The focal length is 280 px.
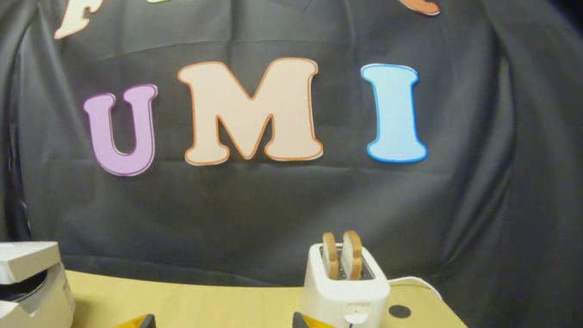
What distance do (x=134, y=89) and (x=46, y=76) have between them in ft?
1.201

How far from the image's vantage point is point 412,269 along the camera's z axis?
71.4 centimetres

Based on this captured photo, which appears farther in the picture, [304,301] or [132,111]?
[132,111]

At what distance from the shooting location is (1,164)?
0.500 m

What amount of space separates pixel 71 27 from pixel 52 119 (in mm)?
411

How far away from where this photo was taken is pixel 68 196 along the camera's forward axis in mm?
667

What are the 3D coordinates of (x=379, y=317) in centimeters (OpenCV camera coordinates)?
(15.8, 26.3, 36.6)

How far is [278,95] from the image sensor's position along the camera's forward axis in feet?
2.382

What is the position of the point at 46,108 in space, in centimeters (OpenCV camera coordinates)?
(-75.9, -25.5, 62.3)

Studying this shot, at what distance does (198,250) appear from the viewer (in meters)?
0.730

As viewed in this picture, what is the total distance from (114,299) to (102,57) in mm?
813

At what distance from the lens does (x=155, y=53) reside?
0.689 meters

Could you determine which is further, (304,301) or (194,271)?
(194,271)

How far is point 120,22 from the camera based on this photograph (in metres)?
0.668

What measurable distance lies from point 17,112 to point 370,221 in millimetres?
1164

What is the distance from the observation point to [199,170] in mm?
722

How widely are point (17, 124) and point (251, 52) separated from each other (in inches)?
31.19

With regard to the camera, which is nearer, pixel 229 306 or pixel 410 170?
pixel 229 306

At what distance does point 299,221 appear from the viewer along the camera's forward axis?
2.429ft

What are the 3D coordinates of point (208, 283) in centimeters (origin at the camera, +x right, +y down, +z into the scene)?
(-24.0, 40.8, 73.4)

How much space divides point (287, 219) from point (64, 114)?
78.8 centimetres
